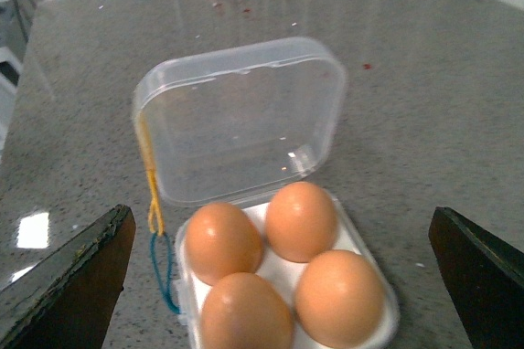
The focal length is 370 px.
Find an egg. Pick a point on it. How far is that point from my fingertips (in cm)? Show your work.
Where the fingertips would meet: at (275, 217), depth ≈ 10.0 cm
Egg: at (244, 313), depth ≈ 15.5 cm
Ahead = object depth - fingertip depth = 15.5 - 10.0 = 5.5 cm
Right of the fingertips ≈ -0.9 cm
Down from the fingertips ≈ 5.4 cm
Straight-line distance = √(ahead² + right² + down²) = √(5.5² + (-0.9)² + 5.4²) = 7.8 cm
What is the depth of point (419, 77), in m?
0.395
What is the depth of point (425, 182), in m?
0.280
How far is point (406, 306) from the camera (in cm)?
20.8
